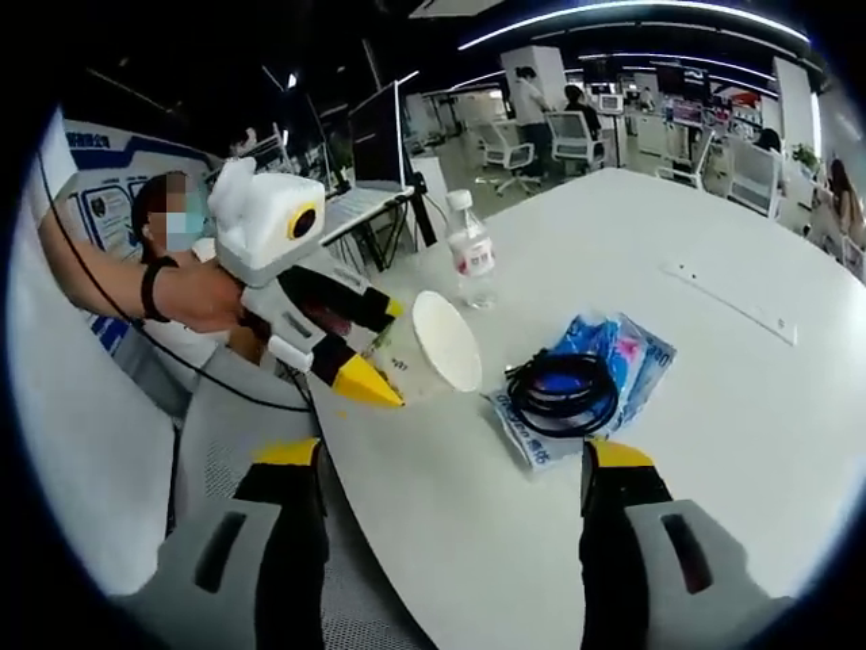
### How far into the scene is the bottle, counting from the camera?
0.363 metres

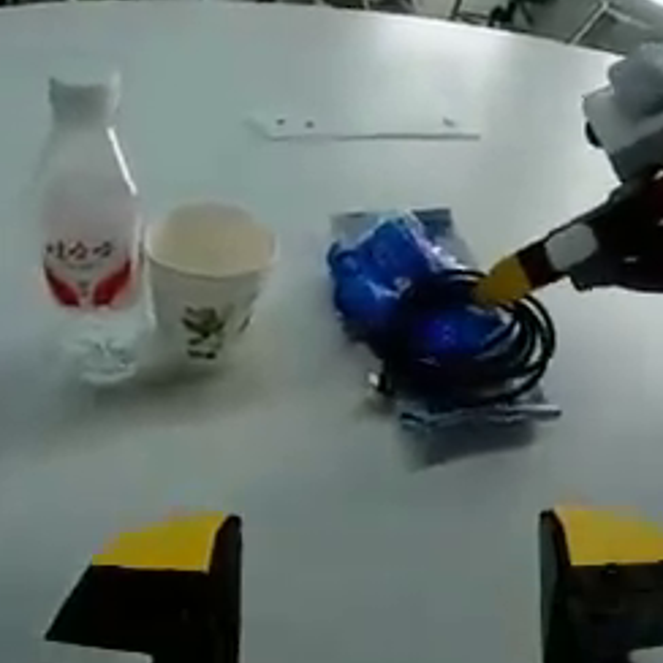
### How far into the scene is the white paper cup, counting from the camera?
0.321 metres

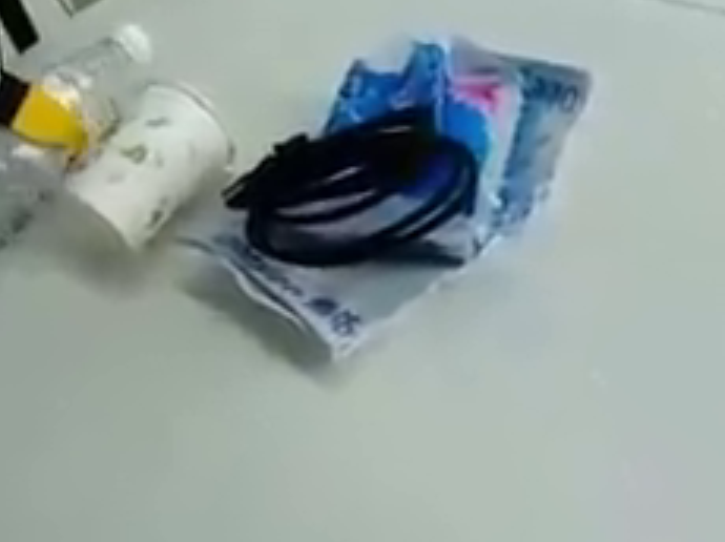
### How far into the scene is the cup, counting from the camera?
0.325 metres

